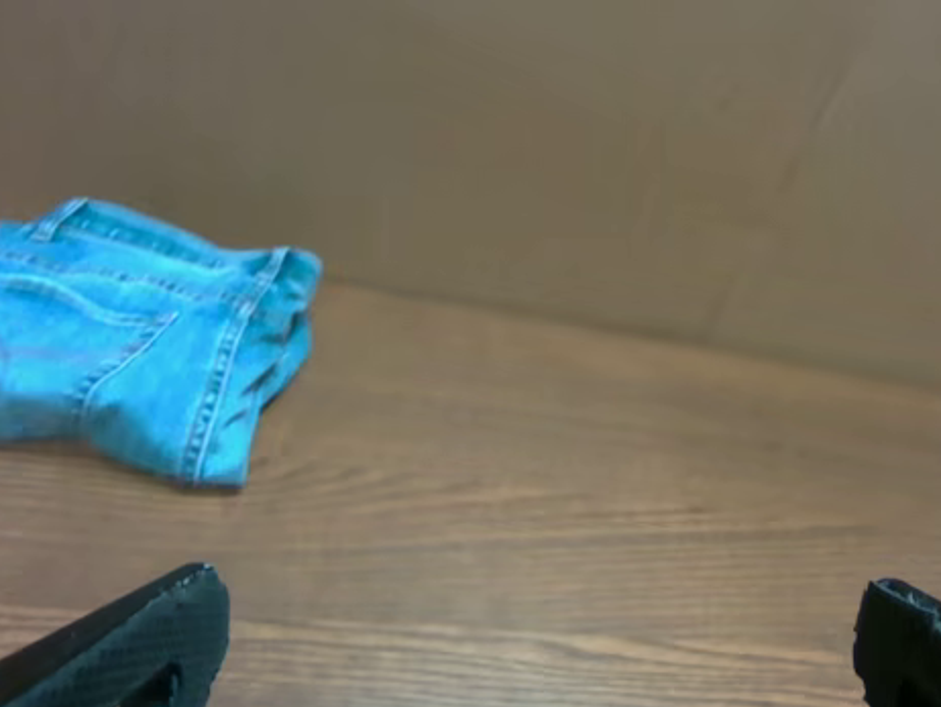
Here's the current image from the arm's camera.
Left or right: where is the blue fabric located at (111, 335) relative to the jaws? left
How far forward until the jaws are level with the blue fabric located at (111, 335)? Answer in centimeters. 31.6
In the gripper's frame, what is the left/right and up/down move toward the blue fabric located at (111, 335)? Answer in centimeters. left: 28.0, then down: 9.5
